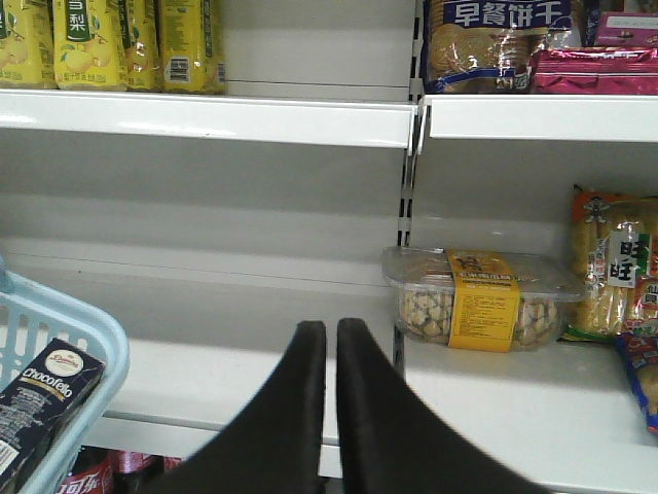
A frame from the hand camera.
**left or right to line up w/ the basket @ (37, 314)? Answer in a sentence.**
With respect to the fingers, the basket @ (37, 314) is located on the left.

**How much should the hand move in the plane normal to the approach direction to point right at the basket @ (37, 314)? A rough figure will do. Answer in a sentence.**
The sideways and vertical offset from the gripper's axis to the basket @ (37, 314) is 9 inches to the left and 5 inches down.

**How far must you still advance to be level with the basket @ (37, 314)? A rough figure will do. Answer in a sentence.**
The fingertips would draw level with the basket @ (37, 314) after a forward move of 10 inches.

